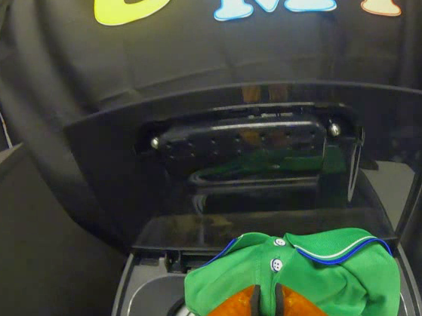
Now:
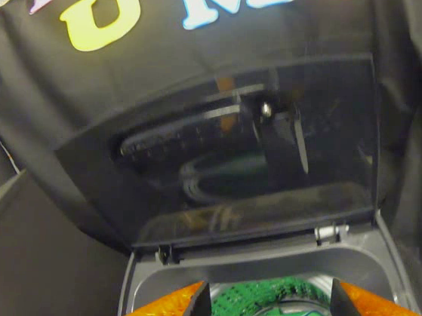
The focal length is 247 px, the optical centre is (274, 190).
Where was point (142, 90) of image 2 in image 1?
[156, 75]
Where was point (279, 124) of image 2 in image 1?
[337, 145]
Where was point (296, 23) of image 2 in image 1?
[329, 34]
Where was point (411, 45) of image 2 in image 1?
out of view
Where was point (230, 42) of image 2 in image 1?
[259, 41]
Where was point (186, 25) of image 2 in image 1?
[218, 16]
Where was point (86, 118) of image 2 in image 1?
[93, 95]
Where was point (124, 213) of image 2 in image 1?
[133, 212]
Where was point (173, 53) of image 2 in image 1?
[197, 42]
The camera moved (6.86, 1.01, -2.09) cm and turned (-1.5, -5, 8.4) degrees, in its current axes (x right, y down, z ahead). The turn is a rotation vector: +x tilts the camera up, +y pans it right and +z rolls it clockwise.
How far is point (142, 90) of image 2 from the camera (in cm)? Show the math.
Match in image 1: (156, 75)
Lens distortion: too large to triangulate
Depth by eye ~ 66.1 cm
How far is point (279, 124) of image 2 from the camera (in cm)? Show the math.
Match in image 1: (337, 145)
Lens distortion: too large to triangulate
Depth by eye ~ 22.8 cm
